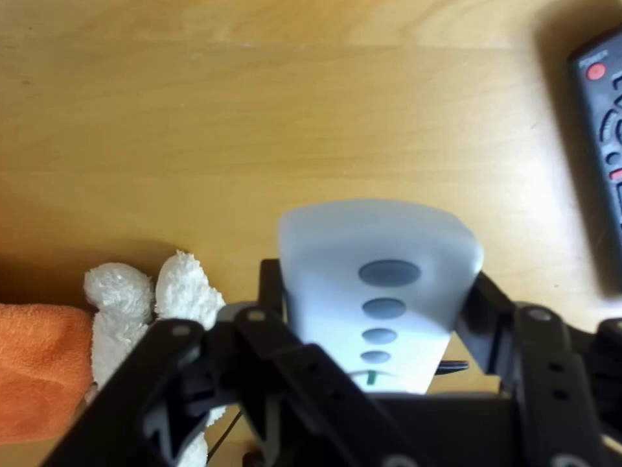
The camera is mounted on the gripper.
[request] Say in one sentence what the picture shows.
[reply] The picture shows a black gripper holding a white object marked with grey ovals over a wooden surface, with a dark remote control, an orange fabric item and fluffy white material nearby.
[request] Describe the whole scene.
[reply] A black gripper holds a smooth white object with a row of grey ovals on it, above a light brown wooden surface. At the lower left are an orange cloth-like item and some fluffy white material. Part of a dark remote control with a red button shows at the right edge.
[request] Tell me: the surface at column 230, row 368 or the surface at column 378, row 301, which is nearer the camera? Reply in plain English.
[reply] Comparing the surface at column 230, row 368 and the surface at column 378, row 301, the smaller distance from the camera belongs to the surface at column 230, row 368.
